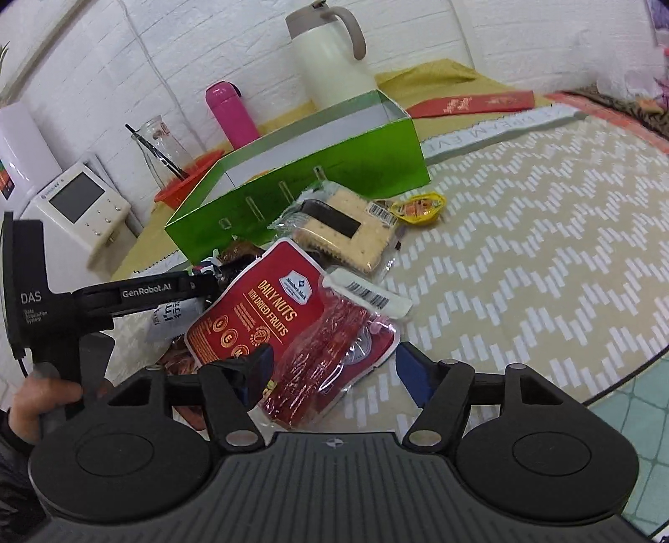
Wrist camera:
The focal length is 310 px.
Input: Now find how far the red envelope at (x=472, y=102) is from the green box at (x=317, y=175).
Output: About 0.327 metres
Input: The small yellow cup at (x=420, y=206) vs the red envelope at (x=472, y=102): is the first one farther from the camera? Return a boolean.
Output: False
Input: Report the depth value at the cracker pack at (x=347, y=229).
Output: About 0.221 metres
